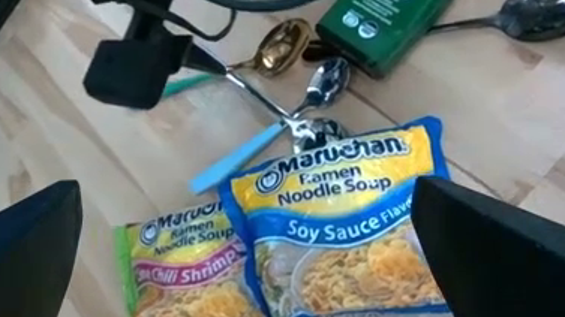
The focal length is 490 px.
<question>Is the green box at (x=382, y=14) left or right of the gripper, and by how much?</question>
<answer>Right 10.5 centimetres.</answer>
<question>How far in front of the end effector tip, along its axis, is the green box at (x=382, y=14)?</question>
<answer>24.1 centimetres.</answer>
